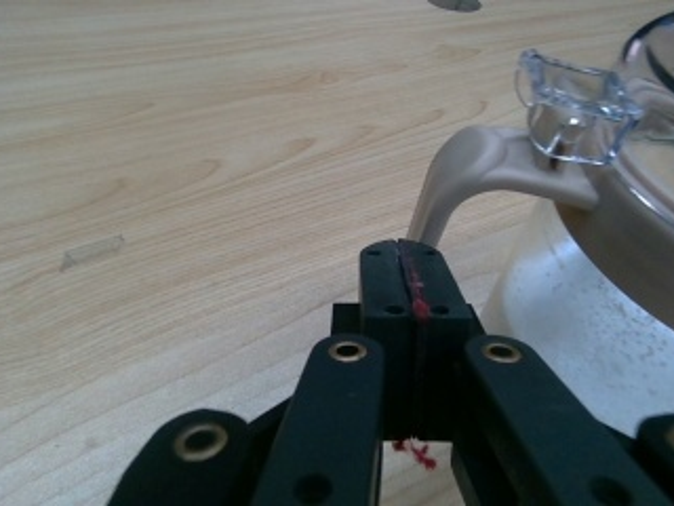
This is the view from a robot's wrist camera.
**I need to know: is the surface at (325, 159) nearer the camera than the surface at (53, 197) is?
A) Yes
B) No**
B

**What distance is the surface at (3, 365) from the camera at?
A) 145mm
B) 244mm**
A

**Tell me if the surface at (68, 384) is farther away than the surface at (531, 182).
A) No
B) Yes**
B

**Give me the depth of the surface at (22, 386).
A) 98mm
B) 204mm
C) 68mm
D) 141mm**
D

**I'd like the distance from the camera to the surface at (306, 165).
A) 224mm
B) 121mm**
A

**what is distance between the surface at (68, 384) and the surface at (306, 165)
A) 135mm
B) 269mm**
A

